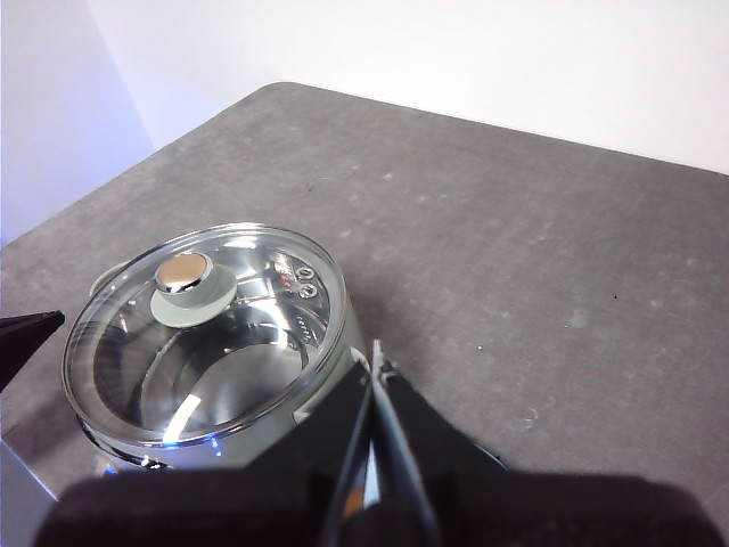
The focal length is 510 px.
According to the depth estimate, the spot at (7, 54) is 1216 millimetres from the camera.
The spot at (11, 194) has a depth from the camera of 1355 millimetres.
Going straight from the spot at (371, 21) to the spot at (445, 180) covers 335 millimetres.
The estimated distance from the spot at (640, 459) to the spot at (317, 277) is 323 millimetres.
